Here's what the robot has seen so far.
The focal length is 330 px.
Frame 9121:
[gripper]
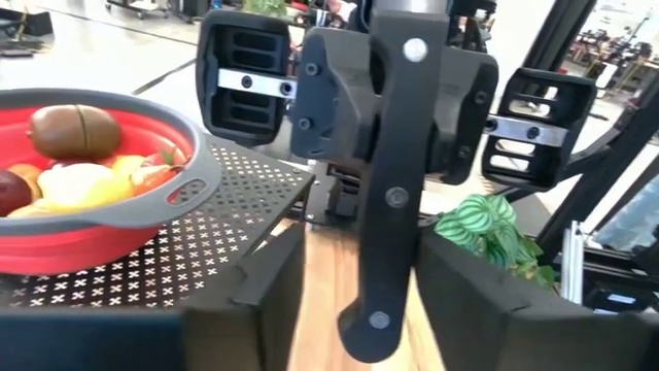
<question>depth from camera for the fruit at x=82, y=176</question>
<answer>Looks like 205 millimetres.</answer>
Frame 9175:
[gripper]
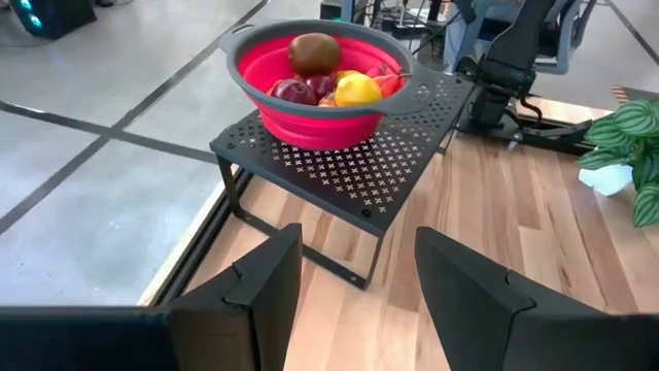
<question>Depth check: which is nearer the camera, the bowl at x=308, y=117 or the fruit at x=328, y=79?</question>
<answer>The bowl is closer.</answer>
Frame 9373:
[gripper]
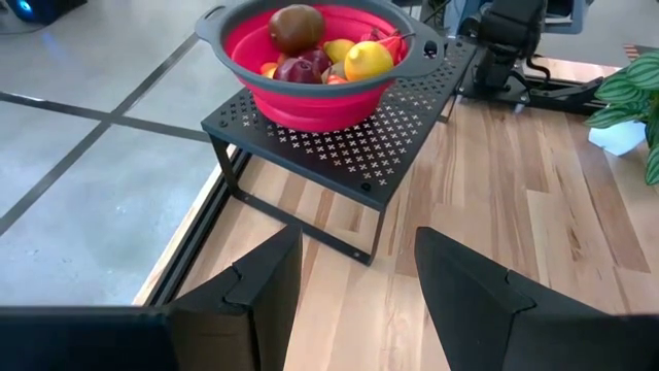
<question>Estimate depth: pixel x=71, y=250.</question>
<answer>About 1363 millimetres from the camera.</answer>
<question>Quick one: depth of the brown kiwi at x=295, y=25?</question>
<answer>Maybe 348 millimetres.</answer>
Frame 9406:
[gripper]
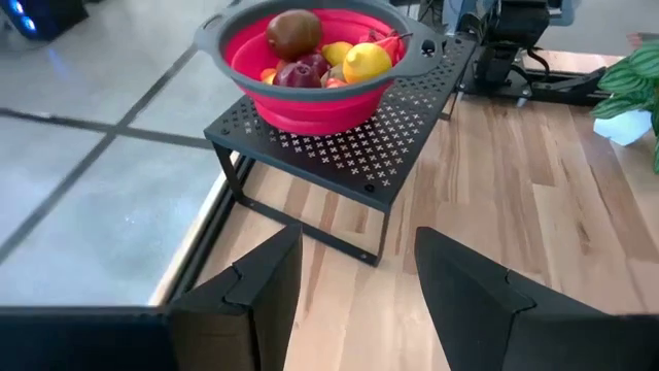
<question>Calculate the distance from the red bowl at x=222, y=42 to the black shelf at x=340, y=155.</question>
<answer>The distance is about 162 millimetres.</answer>
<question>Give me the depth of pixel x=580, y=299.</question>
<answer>The depth is 373 millimetres.</answer>
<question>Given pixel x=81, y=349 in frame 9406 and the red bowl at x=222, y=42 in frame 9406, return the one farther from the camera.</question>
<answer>The farther one is the red bowl at x=222, y=42 in frame 9406.</answer>
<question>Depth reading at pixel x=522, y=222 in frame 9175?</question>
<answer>I'd say 499 millimetres.</answer>
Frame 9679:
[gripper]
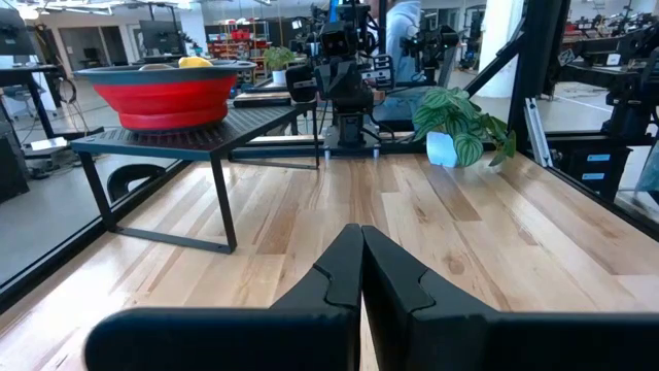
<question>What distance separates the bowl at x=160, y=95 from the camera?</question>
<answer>Roughly 403 millimetres from the viewpoint.</answer>
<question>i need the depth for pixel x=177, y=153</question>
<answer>The camera is 378 millimetres from pixel x=177, y=153.</answer>
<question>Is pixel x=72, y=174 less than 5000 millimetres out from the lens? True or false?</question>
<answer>true</answer>
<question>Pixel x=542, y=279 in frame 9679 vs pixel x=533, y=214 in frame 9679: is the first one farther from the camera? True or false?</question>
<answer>false</answer>
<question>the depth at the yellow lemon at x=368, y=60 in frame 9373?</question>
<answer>It's roughly 288 millimetres from the lens.</answer>
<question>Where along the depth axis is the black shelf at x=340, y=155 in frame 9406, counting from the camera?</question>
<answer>I'd say 337 millimetres.</answer>
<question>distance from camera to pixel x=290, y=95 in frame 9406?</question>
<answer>Looks like 272 millimetres.</answer>
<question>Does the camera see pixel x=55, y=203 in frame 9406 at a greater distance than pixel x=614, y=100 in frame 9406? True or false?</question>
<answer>true</answer>
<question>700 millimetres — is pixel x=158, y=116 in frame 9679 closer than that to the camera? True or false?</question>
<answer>true</answer>
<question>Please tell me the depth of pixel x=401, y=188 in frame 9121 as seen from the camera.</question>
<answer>The camera is 94 millimetres from pixel x=401, y=188 in frame 9121.</answer>
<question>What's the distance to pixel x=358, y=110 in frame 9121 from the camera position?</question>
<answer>Roughly 99 millimetres from the viewpoint.</answer>
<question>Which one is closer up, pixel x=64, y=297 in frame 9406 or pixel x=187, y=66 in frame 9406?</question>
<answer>It looks like pixel x=64, y=297 in frame 9406 is nearer.</answer>
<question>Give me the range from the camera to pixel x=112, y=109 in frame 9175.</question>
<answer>2064 millimetres, roughly.</answer>
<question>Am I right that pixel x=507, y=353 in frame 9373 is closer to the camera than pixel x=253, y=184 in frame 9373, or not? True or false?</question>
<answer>true</answer>
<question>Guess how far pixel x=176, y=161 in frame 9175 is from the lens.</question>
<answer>The depth is 1764 millimetres.</answer>
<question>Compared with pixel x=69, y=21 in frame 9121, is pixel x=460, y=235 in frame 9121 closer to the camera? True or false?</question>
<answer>true</answer>
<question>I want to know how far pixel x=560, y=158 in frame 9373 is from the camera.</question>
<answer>Its depth is about 525 millimetres.</answer>
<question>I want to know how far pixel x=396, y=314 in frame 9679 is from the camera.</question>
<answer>Its depth is about 67 millimetres.</answer>
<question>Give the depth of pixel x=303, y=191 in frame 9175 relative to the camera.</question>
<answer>335 millimetres, roughly.</answer>
